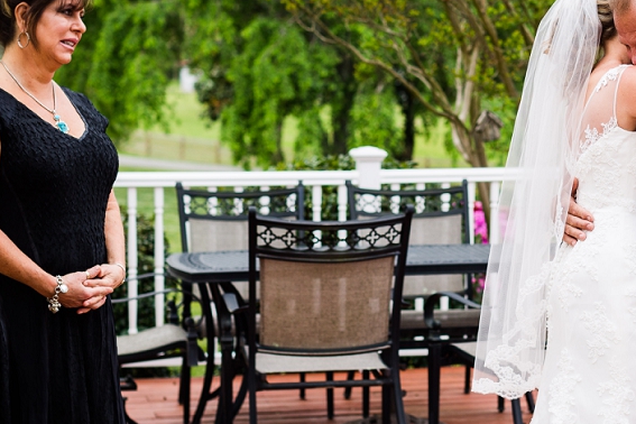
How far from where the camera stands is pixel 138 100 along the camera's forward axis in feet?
46.1

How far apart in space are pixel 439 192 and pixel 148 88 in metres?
9.26

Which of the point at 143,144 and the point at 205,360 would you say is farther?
the point at 143,144

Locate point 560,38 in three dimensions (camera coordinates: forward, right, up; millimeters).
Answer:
(2724, 666, 478)

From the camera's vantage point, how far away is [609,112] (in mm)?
2560

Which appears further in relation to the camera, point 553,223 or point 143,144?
point 143,144

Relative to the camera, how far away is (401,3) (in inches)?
319

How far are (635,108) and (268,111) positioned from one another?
10.8 meters

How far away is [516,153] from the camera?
9.84 ft

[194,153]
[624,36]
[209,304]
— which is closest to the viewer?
[624,36]

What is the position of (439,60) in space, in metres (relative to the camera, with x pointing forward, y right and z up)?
(11.33, 1.37, 1.72)

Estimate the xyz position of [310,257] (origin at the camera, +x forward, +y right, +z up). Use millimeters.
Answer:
(3919, -29, -176)

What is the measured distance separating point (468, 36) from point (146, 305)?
3202mm

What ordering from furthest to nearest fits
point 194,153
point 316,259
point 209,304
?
point 194,153 → point 209,304 → point 316,259

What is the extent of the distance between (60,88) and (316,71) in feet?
35.3

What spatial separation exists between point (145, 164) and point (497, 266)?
2909 cm

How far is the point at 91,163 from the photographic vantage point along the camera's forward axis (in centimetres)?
259

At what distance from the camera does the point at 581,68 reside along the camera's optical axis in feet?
8.95

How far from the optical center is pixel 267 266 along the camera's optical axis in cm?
393

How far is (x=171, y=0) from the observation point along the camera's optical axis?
14.1m

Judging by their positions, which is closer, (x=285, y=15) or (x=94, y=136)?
(x=94, y=136)

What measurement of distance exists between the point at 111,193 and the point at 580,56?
1.36 meters

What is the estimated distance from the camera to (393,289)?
4096mm
